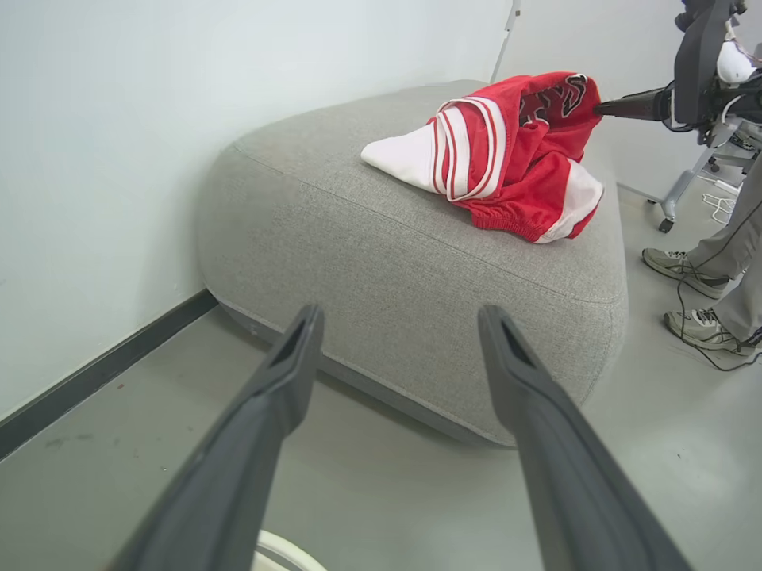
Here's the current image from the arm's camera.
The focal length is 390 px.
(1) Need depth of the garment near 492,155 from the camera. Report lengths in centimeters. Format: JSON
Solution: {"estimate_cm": 38.7}
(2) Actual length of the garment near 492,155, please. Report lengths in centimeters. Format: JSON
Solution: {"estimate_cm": 23.0}
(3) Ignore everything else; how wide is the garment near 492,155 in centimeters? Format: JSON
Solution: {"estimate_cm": 14.8}
